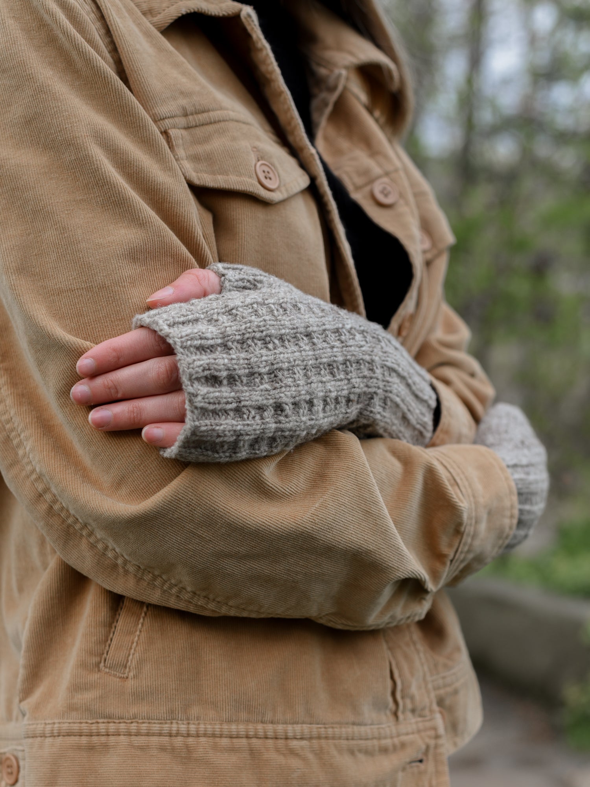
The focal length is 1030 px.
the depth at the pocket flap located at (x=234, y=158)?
62.7 centimetres.
